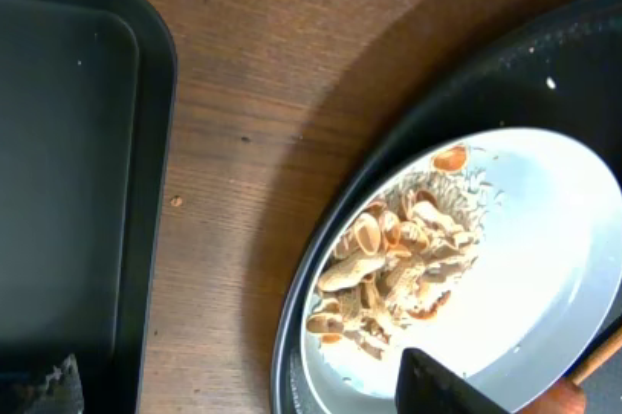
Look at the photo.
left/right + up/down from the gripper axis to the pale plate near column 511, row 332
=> 16.0 cm to the right, then 12.7 cm down.
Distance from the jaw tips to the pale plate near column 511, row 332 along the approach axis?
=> 16.0 cm.
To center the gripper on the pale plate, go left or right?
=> Right.
